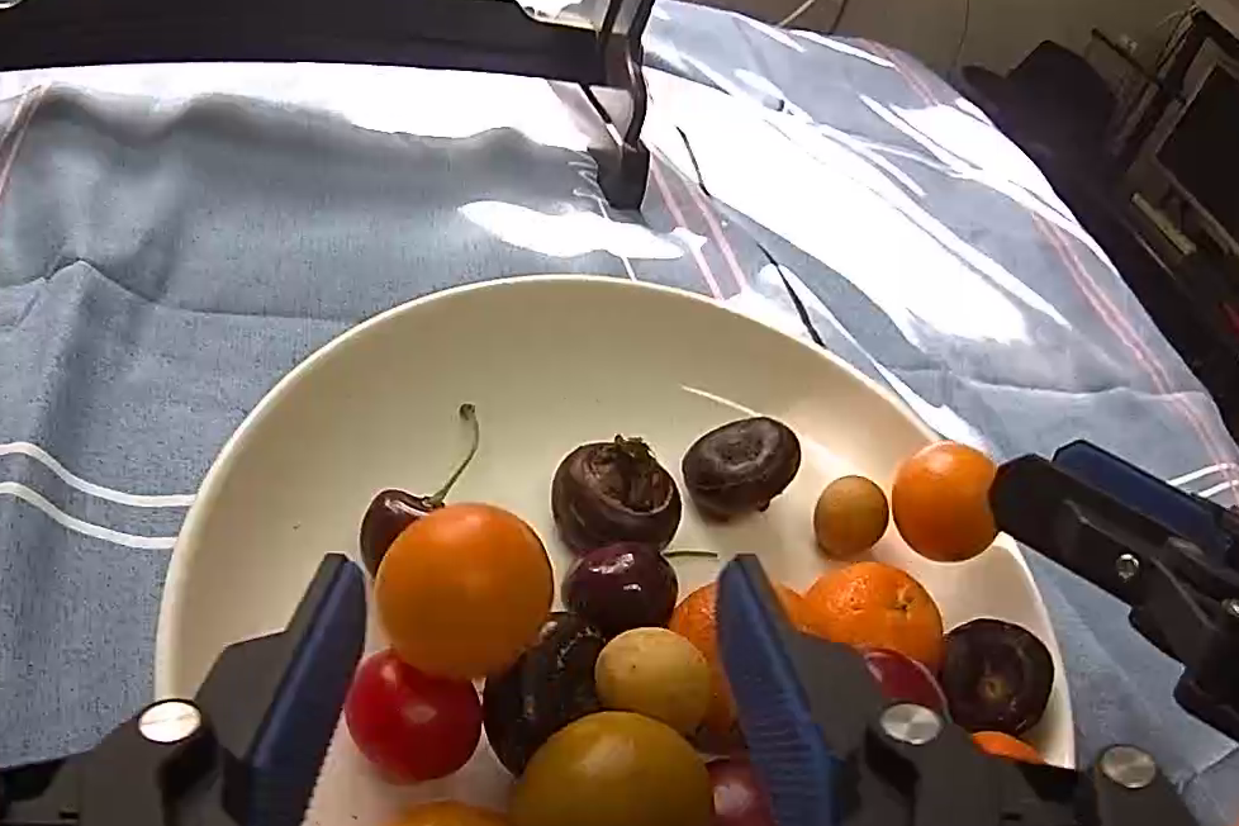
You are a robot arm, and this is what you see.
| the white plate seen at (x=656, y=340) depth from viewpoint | 261 mm. |
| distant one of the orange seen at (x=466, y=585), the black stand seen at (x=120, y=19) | The black stand. |
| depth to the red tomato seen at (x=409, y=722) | 151 mm. |
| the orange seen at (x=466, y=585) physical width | 34 mm. |
